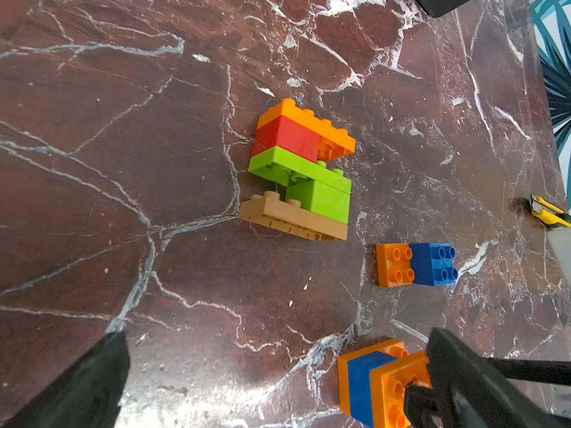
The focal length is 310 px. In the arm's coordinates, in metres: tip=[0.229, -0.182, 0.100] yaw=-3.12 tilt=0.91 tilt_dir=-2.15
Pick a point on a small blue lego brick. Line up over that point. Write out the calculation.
Small blue lego brick: pixel (435, 271)
Spot straight below the gripper: (178, 303)
Offset right in the image ≈ 0.197 m
Offset up in the image ≈ 0.009 m
Image right, in the arm's axes = (cos(yaw), sin(yaw)) = (cos(-3.12), sin(-3.12)) = (-1.000, -0.022)
Image up, in the arm's axes = (-sin(yaw), cos(yaw)) = (0.022, -1.000)
Move = offset right * image right + offset up * image up = 0.197 * (-1.000, -0.022) + 0.009 * (0.022, -1.000) = (-0.197, -0.013) m
New position = tip + move = (0.229, -0.182) + (-0.197, -0.013) = (0.032, -0.195) m
Distance to move = sqrt((-0.197)^2 + (-0.013)^2) = 0.197 m
Lined up to begin with (within 0.02 m)? 0.197 >= 0.02, so no
